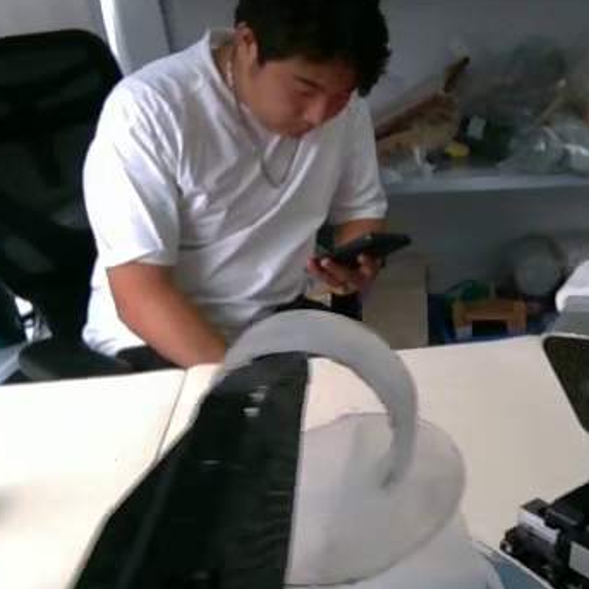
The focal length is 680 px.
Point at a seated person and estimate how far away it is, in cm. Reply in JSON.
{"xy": [244, 200], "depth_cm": 102.0}
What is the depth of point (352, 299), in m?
1.207
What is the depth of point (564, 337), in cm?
15.7
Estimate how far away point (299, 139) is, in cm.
104.1
